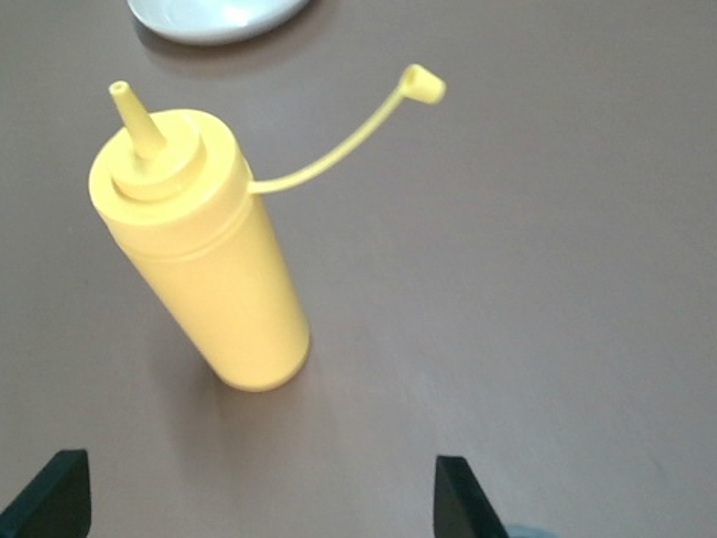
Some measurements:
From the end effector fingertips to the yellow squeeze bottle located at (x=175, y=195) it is 10 cm.
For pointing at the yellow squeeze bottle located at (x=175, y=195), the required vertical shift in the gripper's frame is up.
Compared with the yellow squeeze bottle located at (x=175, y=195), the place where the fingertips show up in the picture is lower.
